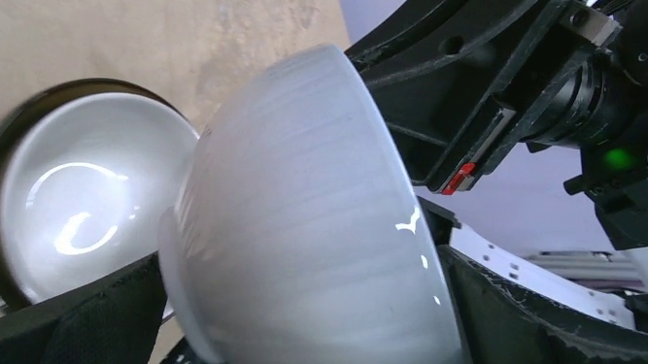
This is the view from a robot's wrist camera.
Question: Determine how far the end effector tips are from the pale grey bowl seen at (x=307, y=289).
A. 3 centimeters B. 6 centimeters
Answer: B

